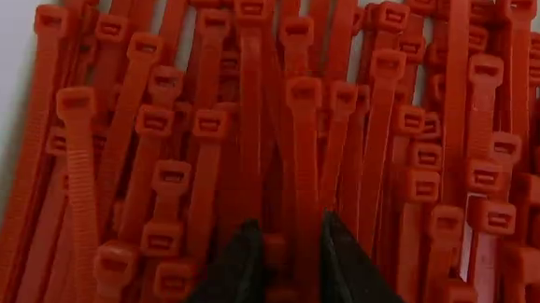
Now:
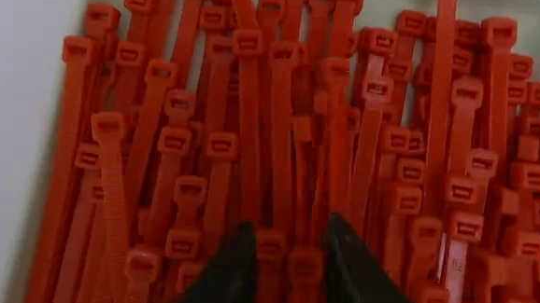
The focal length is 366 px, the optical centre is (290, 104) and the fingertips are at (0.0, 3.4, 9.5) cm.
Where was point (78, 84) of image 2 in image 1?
[50, 59]
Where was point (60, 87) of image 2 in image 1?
[30, 63]
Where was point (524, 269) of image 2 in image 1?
out of view
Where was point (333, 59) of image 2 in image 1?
[337, 35]
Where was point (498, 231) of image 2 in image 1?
[527, 222]
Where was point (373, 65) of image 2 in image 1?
[382, 42]
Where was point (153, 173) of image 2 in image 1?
[131, 159]
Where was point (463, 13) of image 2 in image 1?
out of view
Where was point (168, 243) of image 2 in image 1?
[144, 238]
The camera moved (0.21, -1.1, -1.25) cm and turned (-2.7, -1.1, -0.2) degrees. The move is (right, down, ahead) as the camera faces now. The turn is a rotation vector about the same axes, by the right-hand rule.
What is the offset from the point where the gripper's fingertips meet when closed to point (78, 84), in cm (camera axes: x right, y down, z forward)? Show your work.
In image 1: (50, 59)
Lens distortion: small
Without the rotation = (50, 59) rotated by (2.7, 1.1, 0.2) degrees = (58, 41)
Shift in y = 41 - 84 = -43 px
Pixels from centre = 41 - 104 = -63 px
Depth = (focal length * move down - pixels from centre * move ahead) / shift = (366 * (-1.1) - (-63) * (-1.25)) / (-43) = (-402.6 - 78.75) / (-43) = -481.35 / (-43) = 11.2 cm
Right of the camera = (x - centre x) * depth / focal length = (78 - 290) * 11.2 / 366 = -6.5 cm
Down from the camera = (y - centre y) * depth / focal length = (84 - 104) * 11.2 / 366 = -0.6 cm
Offset = (right, down, depth) - fingertips = (-6.5, -0.6, 11.2) - (0.0, 3.4, 9.5) = (-6.5, -4.0, 1.7) cm
Would closing now pinch that exact spot? no
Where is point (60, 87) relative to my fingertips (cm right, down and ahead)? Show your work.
In image 1: (30, 63)
Lens distortion: small
Without the rotation = (30, 63) rotated by (2.7, 1.1, 0.2) degrees = (39, 45)
Shift in y = 45 - 87 = -42 px
Pixels from centre = 45 - 104 = -59 px
Depth = (focal length * move down - pixels from centre * move ahead) / shift = (366 * (-1.1) - (-59) * (-1.25)) / (-42) = (-402.6 - 73.75) / (-42) = -476.35 / (-42) = 11.3 cm
Right of the camera = (x - centre x) * depth / focal length = (60 - 290) * 11.3 / 366 = -7.1 cm
Down from the camera = (y - centre y) * depth / focal length = (87 - 104) * 11.3 / 366 = -0.5 cm
Offset = (right, down, depth) - fingertips = (-7.1, -0.5, 11.3) - (0.0, 3.4, 9.5) = (-7.1, -3.9, 1.8) cm
Would closing now pinch that exact spot? no
